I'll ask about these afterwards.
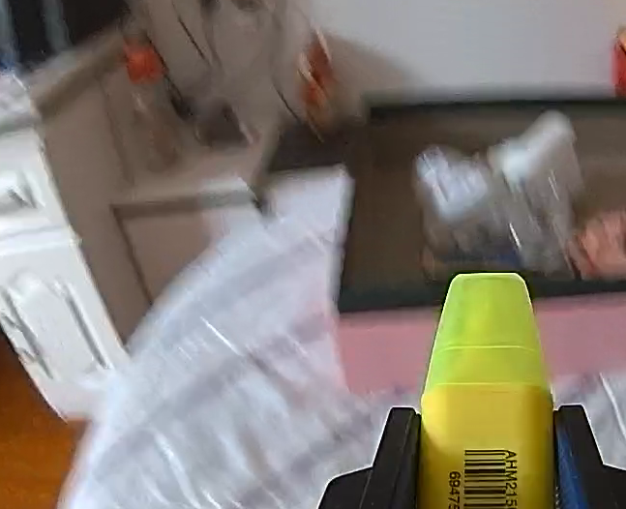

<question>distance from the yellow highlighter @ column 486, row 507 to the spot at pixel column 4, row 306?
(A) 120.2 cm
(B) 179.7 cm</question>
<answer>A</answer>
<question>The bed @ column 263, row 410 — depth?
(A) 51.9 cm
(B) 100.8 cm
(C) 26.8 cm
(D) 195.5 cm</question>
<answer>C</answer>
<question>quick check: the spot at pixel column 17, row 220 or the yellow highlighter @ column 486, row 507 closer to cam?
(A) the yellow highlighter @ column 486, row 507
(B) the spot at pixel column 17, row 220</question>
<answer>A</answer>
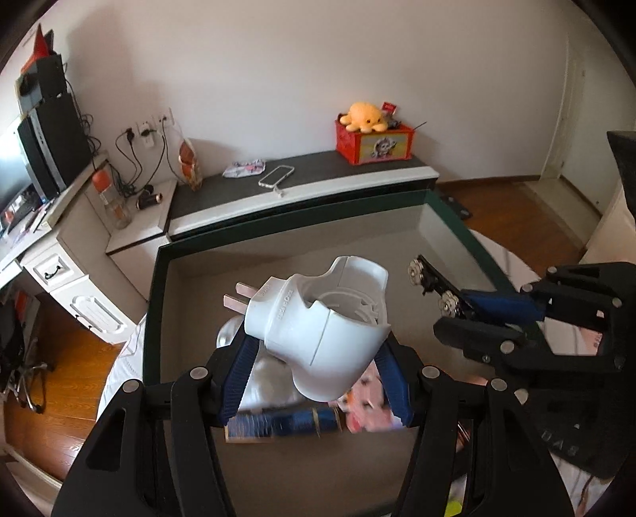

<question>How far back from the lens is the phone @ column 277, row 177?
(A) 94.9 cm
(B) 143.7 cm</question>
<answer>A</answer>
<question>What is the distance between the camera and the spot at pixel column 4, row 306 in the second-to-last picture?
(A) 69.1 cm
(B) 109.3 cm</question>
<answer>B</answer>
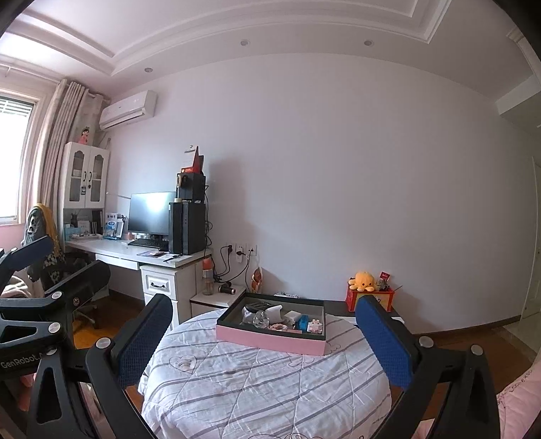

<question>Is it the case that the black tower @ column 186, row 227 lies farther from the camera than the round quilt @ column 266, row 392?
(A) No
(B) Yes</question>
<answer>B</answer>
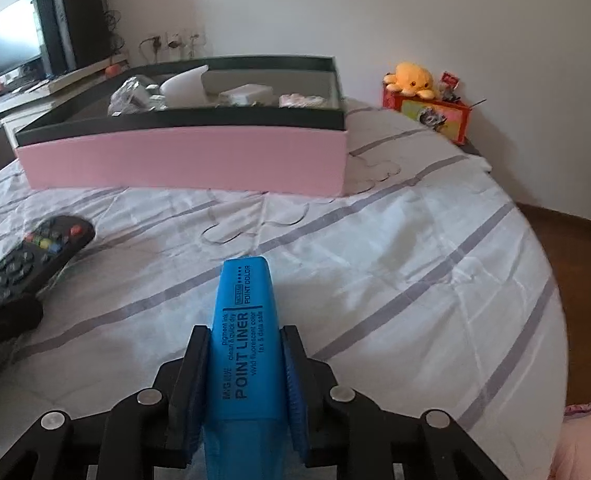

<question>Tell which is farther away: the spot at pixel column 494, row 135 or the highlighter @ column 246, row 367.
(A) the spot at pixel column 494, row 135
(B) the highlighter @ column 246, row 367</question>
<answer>A</answer>
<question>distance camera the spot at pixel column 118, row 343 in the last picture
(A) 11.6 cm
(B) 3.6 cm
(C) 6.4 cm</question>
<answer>A</answer>
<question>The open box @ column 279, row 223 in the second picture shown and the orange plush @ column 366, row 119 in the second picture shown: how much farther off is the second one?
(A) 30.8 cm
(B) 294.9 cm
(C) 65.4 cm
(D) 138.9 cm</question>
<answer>C</answer>
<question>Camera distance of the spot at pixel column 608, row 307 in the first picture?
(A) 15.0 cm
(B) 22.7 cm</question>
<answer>B</answer>
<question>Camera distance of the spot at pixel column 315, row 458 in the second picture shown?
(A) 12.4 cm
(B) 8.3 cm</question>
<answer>A</answer>
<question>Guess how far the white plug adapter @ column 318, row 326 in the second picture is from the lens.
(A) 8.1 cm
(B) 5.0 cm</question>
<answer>A</answer>
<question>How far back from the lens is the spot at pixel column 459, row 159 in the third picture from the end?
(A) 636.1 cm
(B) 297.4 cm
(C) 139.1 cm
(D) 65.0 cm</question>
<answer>C</answer>
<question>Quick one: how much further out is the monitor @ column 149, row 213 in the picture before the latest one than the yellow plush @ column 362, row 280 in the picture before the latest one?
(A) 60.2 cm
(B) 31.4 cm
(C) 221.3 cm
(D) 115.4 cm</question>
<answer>B</answer>
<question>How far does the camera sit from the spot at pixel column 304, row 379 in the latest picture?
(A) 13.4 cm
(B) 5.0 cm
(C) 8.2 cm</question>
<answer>C</answer>
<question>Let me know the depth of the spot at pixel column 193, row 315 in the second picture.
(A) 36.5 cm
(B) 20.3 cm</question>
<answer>B</answer>
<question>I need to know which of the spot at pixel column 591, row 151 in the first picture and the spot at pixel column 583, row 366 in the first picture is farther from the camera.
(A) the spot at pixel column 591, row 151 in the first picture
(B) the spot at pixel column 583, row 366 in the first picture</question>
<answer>A</answer>
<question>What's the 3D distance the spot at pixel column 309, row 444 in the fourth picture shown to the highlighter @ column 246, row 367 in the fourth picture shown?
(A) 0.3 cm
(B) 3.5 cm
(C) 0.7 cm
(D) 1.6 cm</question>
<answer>B</answer>
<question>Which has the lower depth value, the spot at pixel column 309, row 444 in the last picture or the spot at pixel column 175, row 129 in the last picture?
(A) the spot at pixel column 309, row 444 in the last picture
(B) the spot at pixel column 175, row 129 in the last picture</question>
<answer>A</answer>
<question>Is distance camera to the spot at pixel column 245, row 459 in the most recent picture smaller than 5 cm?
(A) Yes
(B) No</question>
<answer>B</answer>
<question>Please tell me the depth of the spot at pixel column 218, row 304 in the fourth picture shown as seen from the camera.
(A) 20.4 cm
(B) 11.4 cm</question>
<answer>B</answer>
